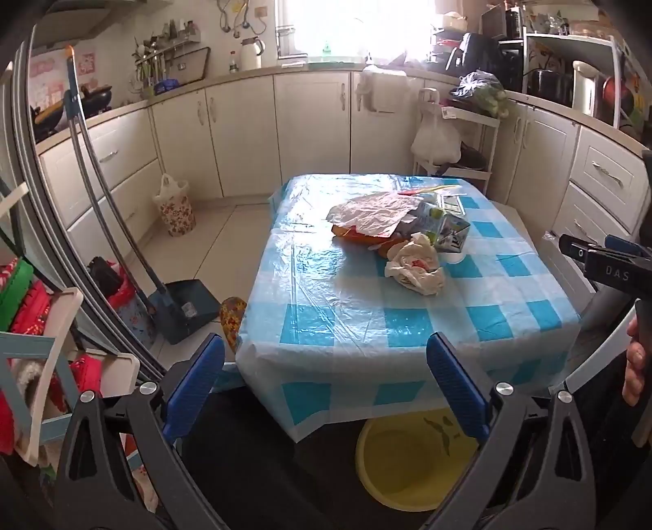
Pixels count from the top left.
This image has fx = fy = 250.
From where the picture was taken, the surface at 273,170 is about 50 in away.
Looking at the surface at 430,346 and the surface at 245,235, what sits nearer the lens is the surface at 430,346.
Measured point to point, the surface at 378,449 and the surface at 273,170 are 51 in apart.
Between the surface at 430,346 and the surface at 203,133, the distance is 56 in.
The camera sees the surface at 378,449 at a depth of 18 in.
